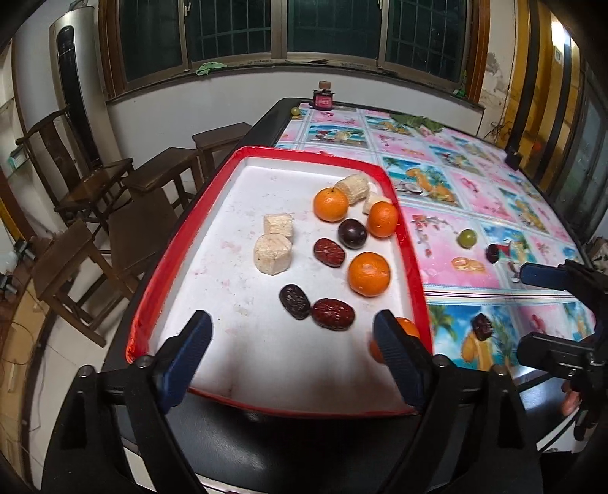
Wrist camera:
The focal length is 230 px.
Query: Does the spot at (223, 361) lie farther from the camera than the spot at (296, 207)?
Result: No
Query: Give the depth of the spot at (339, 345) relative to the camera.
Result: 6.3 in
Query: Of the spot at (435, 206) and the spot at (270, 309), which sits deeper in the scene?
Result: The spot at (435, 206)
